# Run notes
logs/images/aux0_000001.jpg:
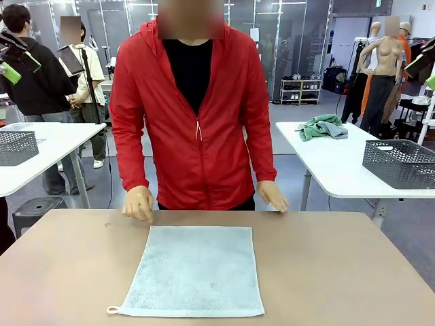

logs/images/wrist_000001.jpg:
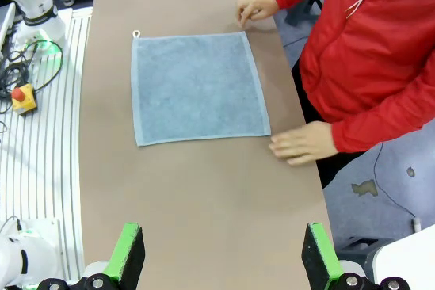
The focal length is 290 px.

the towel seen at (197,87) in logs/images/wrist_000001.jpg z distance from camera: 0.754 metres
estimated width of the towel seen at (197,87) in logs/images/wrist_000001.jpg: 0.354 metres
